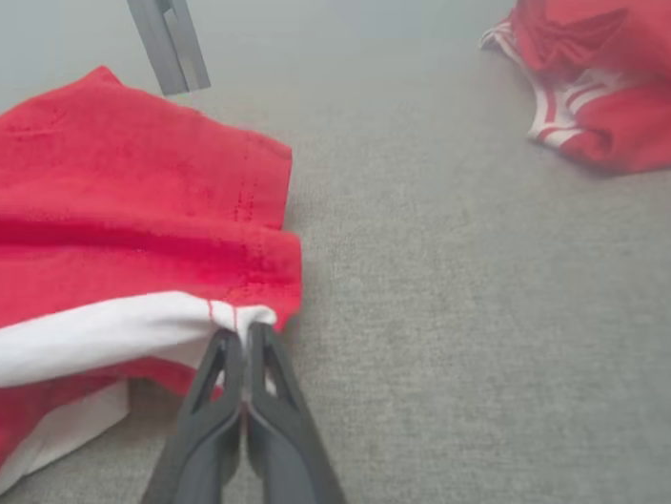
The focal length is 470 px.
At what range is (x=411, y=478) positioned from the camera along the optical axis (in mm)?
116

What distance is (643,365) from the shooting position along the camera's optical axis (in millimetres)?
136

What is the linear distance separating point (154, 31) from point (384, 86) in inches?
18.16

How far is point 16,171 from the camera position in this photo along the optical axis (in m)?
0.155

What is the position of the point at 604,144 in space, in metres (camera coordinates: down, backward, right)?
(-0.038, -0.195, 0.096)

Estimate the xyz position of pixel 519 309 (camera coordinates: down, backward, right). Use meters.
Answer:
(0.018, -0.152, 0.054)

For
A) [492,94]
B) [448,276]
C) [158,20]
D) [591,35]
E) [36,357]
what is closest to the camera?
[36,357]

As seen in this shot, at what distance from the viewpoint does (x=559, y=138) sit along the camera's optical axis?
208 mm

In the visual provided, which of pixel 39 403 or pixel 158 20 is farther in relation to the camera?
pixel 158 20

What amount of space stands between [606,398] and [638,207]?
0.080 m

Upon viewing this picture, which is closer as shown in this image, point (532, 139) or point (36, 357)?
point (36, 357)

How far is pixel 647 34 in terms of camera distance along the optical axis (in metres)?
0.193

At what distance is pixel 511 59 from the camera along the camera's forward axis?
29.8 cm

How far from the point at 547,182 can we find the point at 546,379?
0.089m

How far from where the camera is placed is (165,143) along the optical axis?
0.559 feet

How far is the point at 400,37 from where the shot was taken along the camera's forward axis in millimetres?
635

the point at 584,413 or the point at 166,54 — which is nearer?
the point at 584,413

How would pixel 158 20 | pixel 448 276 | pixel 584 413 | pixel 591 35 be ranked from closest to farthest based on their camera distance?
pixel 584 413
pixel 448 276
pixel 591 35
pixel 158 20

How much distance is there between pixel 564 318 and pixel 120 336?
0.408 feet

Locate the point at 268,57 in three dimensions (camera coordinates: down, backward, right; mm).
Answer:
(-260, -649, -92)

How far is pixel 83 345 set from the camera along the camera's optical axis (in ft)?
0.346

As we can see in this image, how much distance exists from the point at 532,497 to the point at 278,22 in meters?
0.627

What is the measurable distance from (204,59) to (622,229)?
0.605 meters
